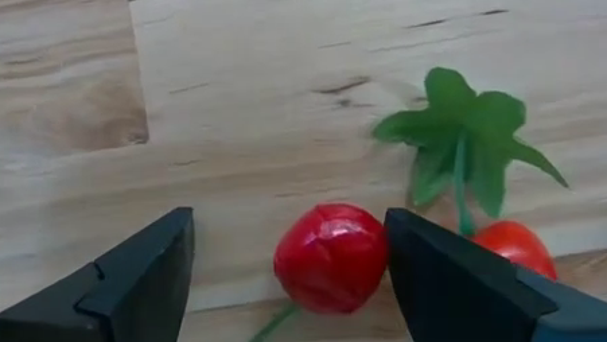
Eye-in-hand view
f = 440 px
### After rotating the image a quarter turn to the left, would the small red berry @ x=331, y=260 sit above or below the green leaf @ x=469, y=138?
below

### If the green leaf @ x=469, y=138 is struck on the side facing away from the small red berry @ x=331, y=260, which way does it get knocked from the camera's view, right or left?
left

